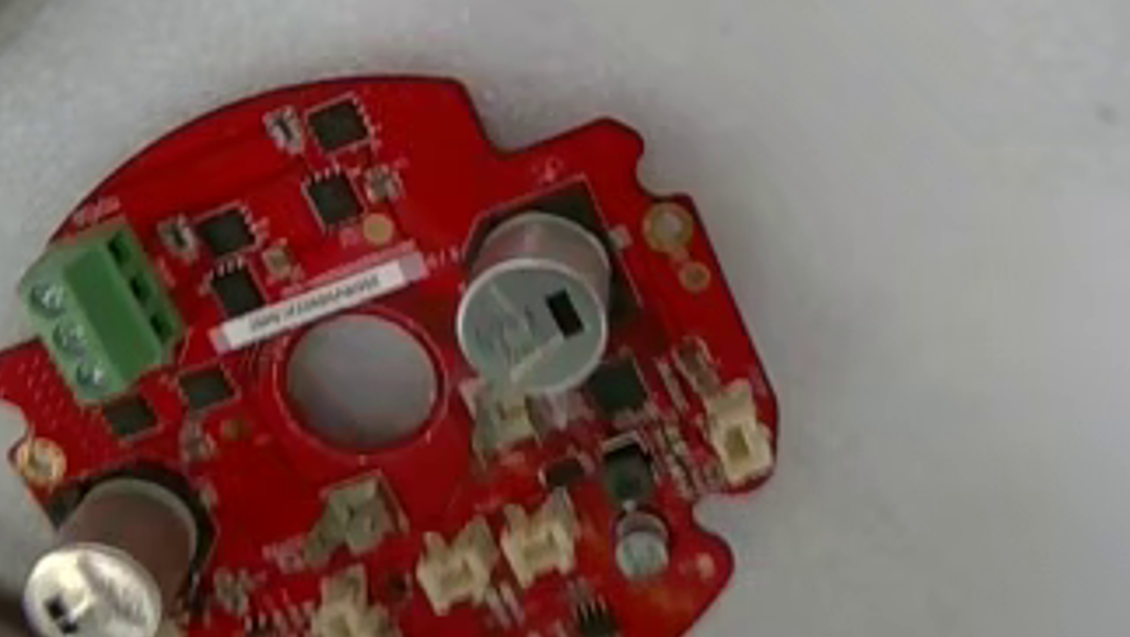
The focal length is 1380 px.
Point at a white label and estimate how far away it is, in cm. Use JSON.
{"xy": [323, 302], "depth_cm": 16.2}
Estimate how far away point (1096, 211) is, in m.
0.172
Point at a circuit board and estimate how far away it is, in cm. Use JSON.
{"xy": [498, 558], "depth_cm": 17.2}
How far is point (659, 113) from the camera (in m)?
0.161
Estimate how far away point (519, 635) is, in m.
0.177
